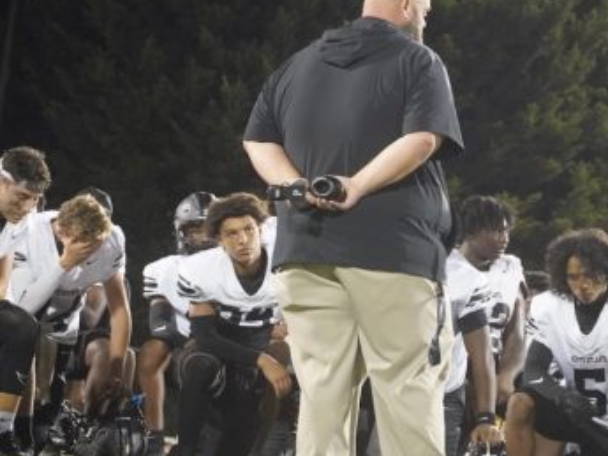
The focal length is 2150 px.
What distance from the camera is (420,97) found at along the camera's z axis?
7.24 metres

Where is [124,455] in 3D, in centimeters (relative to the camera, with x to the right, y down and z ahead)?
(-95, 120, 1138)

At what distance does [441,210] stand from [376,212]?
309mm

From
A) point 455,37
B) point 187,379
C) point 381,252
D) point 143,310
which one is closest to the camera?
point 381,252

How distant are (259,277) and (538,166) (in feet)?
67.3

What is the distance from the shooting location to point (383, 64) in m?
7.33

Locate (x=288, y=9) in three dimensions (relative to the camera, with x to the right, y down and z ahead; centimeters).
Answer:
(-21, -295, 2901)

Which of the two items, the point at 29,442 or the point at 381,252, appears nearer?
the point at 381,252

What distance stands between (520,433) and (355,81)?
3342mm

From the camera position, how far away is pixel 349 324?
24.0ft

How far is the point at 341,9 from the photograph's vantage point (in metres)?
29.4

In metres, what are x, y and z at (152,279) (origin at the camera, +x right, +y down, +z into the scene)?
(-0.88, 0.30, 12.53)

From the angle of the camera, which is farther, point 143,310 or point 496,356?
point 143,310

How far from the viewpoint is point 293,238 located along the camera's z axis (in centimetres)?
731

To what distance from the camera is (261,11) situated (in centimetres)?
2937

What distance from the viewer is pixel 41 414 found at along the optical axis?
1191cm

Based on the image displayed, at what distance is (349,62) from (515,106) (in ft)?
79.9

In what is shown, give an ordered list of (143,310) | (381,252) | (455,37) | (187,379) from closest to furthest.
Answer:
(381,252)
(187,379)
(143,310)
(455,37)

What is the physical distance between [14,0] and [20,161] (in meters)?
20.9

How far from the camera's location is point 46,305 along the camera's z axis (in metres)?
11.8

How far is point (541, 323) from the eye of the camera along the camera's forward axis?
10536 millimetres

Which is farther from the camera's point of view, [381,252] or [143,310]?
[143,310]

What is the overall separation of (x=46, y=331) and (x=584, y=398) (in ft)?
10.8
